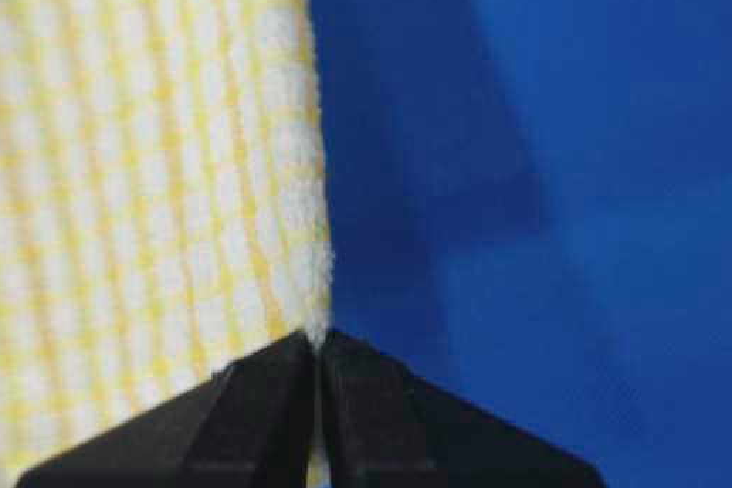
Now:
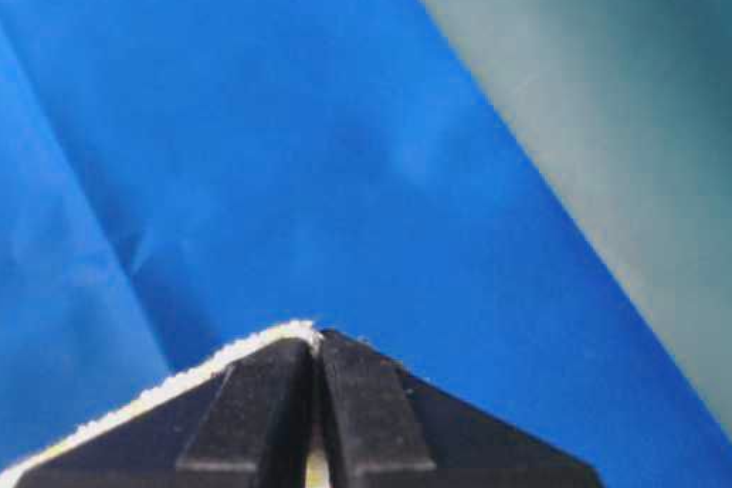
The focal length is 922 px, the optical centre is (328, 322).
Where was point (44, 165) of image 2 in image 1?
out of view
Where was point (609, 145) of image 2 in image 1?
out of view
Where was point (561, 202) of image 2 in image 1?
out of view
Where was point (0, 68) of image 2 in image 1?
out of view
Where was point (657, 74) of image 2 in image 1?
out of view
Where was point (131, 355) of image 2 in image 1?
out of view
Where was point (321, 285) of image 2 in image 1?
out of view
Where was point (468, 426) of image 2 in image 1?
on the gripper
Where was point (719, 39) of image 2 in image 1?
out of view
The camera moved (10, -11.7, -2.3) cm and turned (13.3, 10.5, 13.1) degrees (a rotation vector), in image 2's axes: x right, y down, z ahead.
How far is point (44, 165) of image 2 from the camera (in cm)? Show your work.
Match in image 1: out of view, so can't triangulate
Depth ≈ 33.6 cm
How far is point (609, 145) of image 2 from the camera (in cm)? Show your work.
Match in image 1: out of view, so can't triangulate
Depth ≈ 32.2 cm
